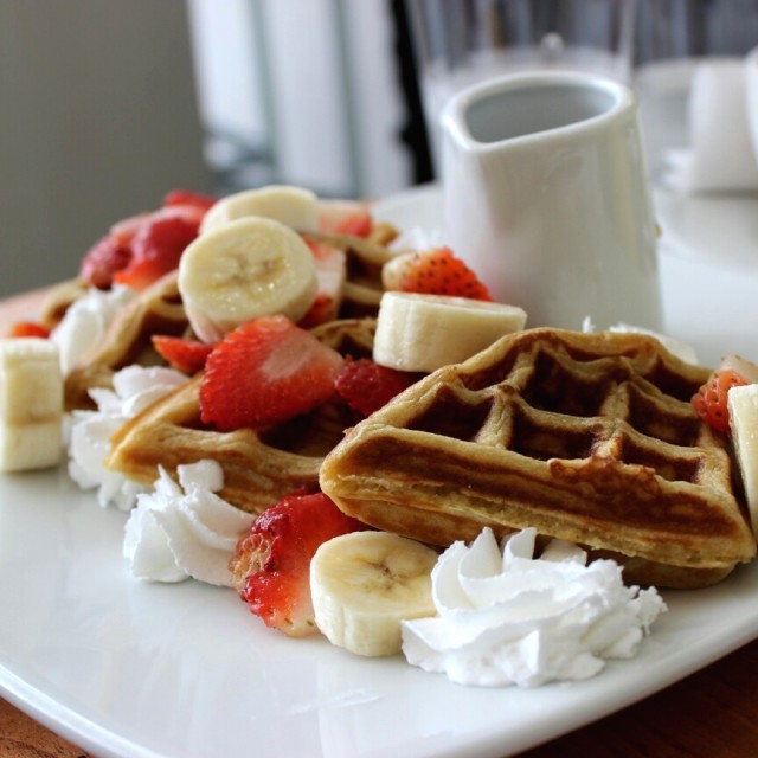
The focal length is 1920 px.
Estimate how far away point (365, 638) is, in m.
0.398
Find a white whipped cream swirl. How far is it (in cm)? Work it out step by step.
Pixel: (526, 614)
Edge pixels: (403, 623), (663, 606)
Span in the image = √((663 − 403)² + (623 − 606)²) = 261 px
Real span ≈ 5.3 cm
Distance from the camera = focal length × real span / span in the image = 1920 × 5.3 / 261 = 39.0 cm
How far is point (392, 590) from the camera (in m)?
0.407
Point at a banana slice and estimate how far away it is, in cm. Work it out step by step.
Pixel: (438, 329)
Edge pixels: (376, 336), (525, 319)
Span in the image = √((525 − 376)² + (336 − 319)²) = 150 px
Real span ≈ 3.6 cm
Distance from the camera = focal length × real span / span in the image = 1920 × 3.6 / 150 = 46.1 cm
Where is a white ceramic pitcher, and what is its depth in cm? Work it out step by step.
Pixel: (553, 198)
Edge pixels: (499, 79), (612, 323)
Span in the image = √((612 − 499)² + (323 − 79)²) = 269 px
Real span ≈ 7.0 cm
Distance from the camera = focal length × real span / span in the image = 1920 × 7.0 / 269 = 50.0 cm
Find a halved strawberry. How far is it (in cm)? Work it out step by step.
Pixel: (286, 559)
Edge pixels: (263, 620), (312, 494)
Span in the image = √((312 − 263)² + (620 − 494)²) = 135 px
Real span ≈ 3.0 cm
Distance from the camera = focal length × real span / span in the image = 1920 × 3.0 / 135 = 42.7 cm
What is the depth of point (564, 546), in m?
0.400
